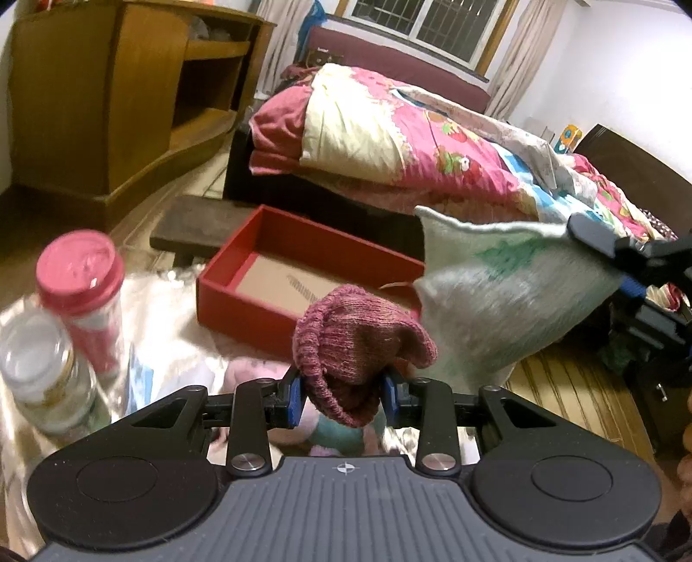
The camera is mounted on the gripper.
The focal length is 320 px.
the surface at (x=243, y=110) camera depth: 1447 millimetres.
the surface at (x=347, y=259) camera depth: 474 millimetres.
the surface at (x=374, y=41) camera depth: 2222 millimetres.
the surface at (x=110, y=269) camera depth: 193 millimetres.
